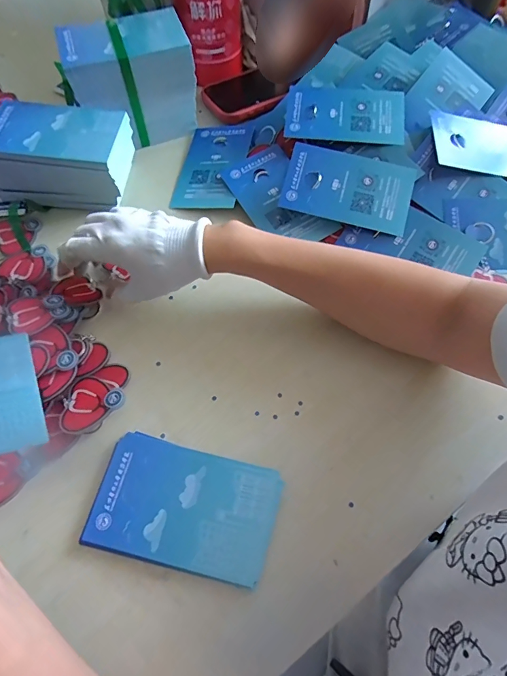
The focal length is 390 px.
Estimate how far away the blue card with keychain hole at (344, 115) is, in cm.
46.0
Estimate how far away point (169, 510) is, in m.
0.31
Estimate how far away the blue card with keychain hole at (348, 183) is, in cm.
42.2
